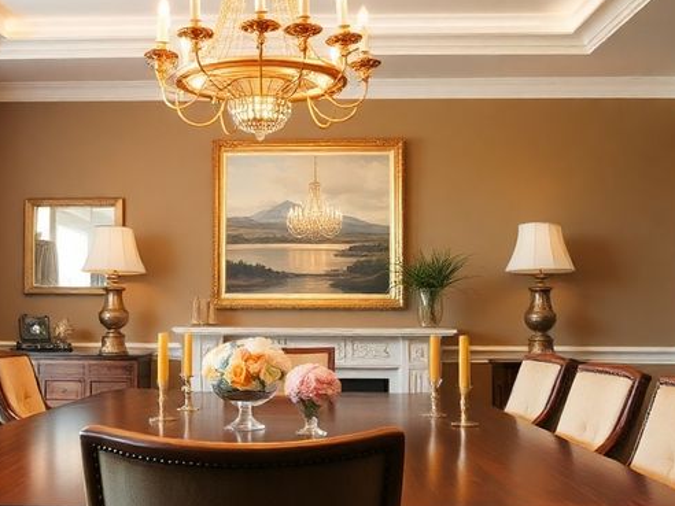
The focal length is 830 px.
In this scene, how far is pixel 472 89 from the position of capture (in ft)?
17.2

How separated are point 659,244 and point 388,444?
15.1 feet

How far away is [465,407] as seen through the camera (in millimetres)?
2683

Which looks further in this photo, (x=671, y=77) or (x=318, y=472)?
(x=671, y=77)

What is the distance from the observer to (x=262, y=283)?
16.8ft

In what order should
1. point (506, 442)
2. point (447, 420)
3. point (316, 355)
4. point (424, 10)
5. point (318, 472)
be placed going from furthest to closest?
point (424, 10)
point (316, 355)
point (447, 420)
point (506, 442)
point (318, 472)

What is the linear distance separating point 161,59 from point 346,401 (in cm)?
148

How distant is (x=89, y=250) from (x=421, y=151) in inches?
83.6

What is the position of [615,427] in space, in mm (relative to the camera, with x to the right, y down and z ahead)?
(794, 504, 2461)

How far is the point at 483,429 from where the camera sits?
97.4 inches

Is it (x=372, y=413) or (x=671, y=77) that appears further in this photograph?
(x=671, y=77)

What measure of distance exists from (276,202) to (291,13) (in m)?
2.00

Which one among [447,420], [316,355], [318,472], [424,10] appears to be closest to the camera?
[318,472]

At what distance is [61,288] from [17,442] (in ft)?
10.4

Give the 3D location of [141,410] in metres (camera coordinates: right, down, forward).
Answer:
(-0.68, 0.55, 2.79)

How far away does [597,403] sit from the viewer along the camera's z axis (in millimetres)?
2631

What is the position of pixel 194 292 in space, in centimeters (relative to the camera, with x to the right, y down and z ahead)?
(-90, 25, 511)

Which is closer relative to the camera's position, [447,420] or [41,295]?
[447,420]

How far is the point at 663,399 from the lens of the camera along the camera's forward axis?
2.15 m

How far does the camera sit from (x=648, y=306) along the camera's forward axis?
5.26 m

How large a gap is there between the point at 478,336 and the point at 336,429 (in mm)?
2925

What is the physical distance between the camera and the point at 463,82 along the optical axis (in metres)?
5.23

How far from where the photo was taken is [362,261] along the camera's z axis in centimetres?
515
